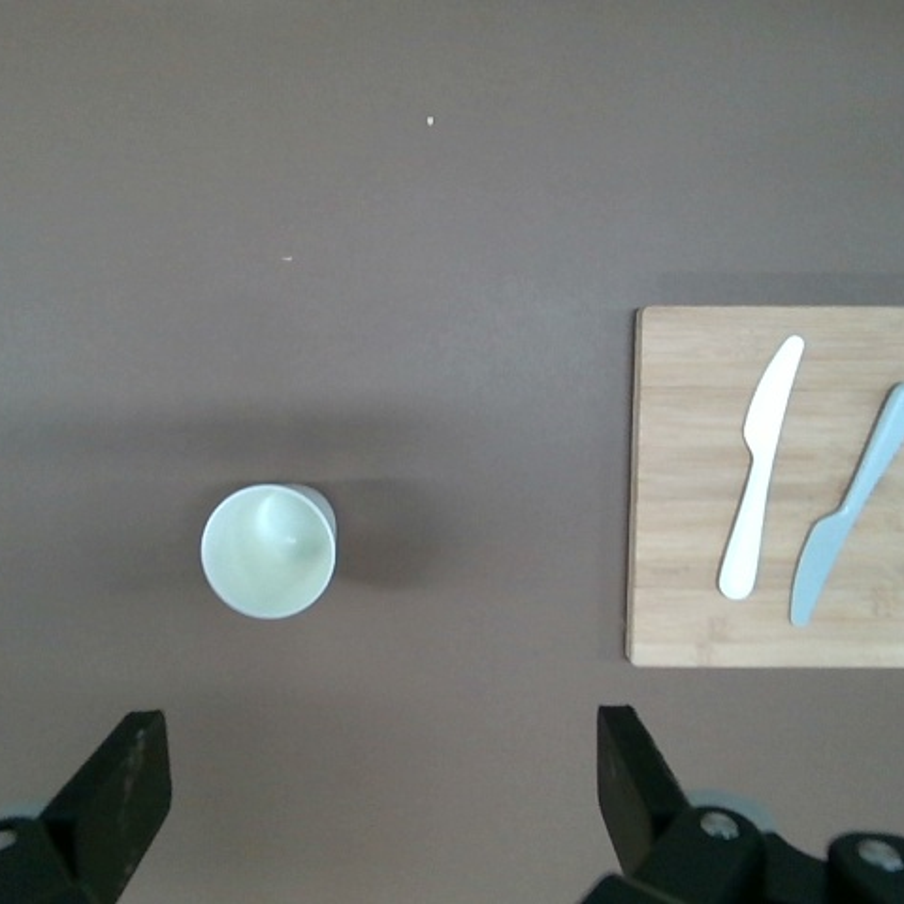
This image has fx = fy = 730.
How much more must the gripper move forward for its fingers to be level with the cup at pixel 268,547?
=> 323 millimetres more.
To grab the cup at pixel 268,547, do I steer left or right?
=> Easy: left.
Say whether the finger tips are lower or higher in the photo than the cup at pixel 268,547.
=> The finger tips are lower in the photo.
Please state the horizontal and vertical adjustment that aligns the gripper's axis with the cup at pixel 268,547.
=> Shift 94 millimetres to the left and 39 millimetres down.
